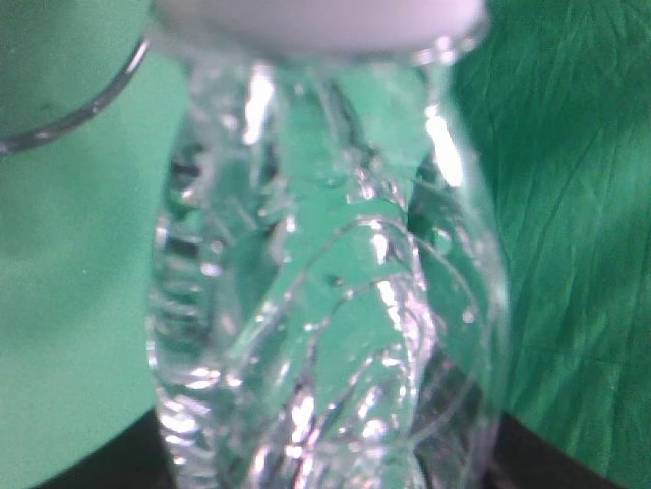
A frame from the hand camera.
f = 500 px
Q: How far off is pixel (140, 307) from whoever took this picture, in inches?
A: Somewhere near 7.9 in.
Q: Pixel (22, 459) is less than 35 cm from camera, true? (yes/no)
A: yes
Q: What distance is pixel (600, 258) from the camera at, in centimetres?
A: Somewhere near 39.1 cm.
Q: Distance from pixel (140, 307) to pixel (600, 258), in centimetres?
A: Somewhere around 34.4 cm.
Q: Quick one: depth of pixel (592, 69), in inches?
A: It's 17.0 in away.
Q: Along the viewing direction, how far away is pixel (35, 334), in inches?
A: Roughly 6.4 in.
